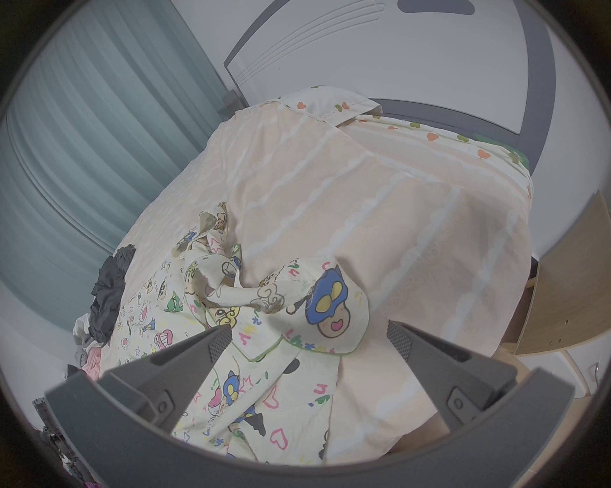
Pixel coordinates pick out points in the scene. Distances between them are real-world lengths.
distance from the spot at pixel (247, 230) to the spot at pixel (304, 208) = 9.3 centimeters
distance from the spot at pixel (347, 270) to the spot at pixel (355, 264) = 1.1 centimeters
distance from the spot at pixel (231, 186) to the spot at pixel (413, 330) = 36.3 centimeters
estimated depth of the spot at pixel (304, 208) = 23.0 centimeters
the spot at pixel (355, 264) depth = 16.5 centimeters
